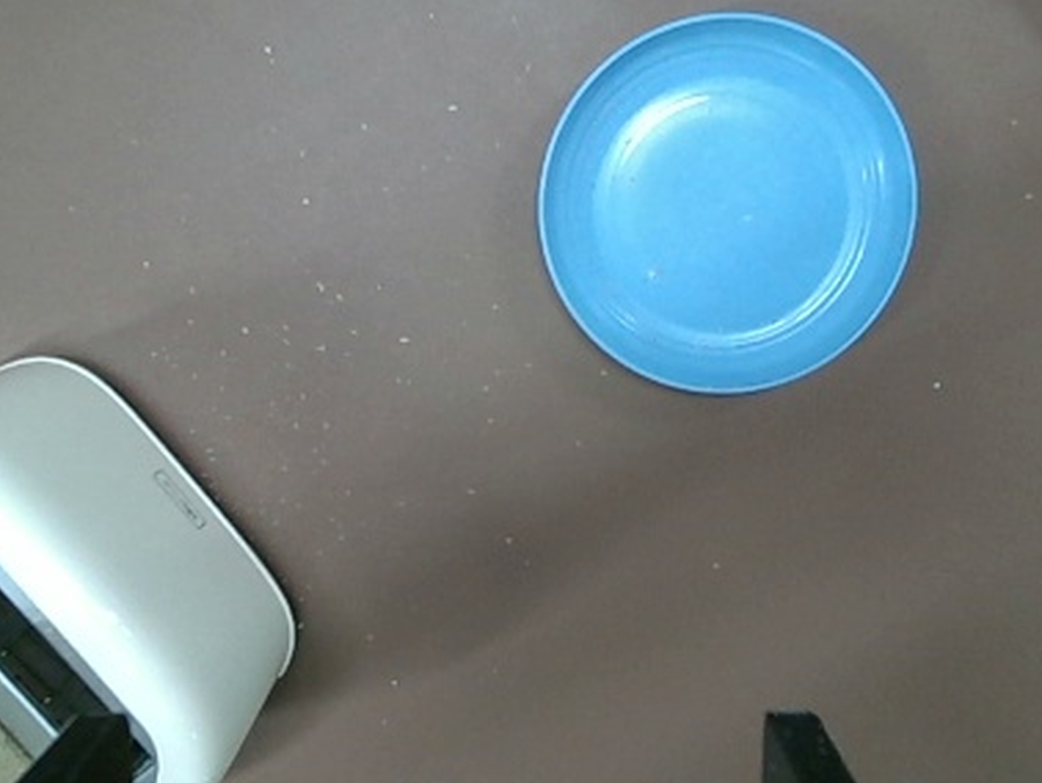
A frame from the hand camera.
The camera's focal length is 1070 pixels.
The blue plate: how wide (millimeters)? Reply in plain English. The true width of the blue plate is 195 millimetres.
